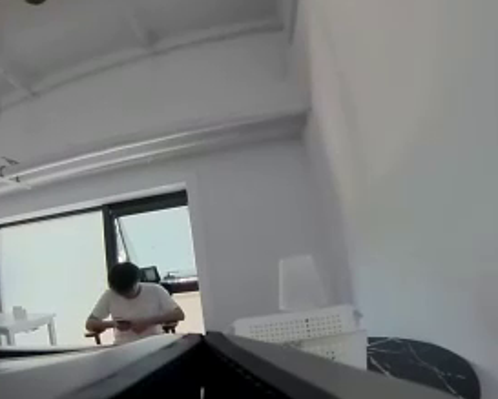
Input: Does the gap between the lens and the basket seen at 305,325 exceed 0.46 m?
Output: yep
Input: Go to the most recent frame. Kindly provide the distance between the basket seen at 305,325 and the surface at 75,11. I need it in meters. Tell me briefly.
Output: Roughly 2.87 m.
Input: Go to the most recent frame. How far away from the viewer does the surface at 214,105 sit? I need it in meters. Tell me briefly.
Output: Approximately 2.26 m.
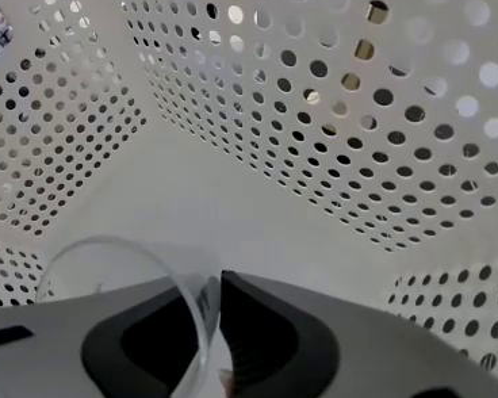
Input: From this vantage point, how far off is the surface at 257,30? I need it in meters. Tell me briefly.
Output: Roughly 0.08 m.
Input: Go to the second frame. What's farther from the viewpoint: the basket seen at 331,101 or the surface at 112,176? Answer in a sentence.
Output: The surface at 112,176 is further.
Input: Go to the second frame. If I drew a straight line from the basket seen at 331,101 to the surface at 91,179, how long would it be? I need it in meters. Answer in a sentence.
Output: It's about 0.25 m.
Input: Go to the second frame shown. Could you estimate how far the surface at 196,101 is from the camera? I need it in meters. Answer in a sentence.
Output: It's about 0.16 m away.
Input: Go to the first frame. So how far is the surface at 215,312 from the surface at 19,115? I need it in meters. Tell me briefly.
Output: Just about 2.95 m.
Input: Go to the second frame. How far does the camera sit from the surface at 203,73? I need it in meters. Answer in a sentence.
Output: It's 0.13 m away.
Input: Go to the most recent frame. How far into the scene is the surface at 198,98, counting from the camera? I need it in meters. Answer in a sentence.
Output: The camera is 0.16 m from the surface at 198,98.
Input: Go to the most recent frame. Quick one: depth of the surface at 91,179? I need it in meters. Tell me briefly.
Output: Maybe 0.20 m.
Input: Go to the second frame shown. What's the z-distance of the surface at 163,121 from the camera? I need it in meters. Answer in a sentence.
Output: It's roughly 0.23 m from the lens.
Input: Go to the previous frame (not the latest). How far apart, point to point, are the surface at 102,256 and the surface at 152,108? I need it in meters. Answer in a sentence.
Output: I get 1.56 m.
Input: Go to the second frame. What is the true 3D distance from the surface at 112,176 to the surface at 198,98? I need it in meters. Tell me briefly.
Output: Estimated: 0.15 m.
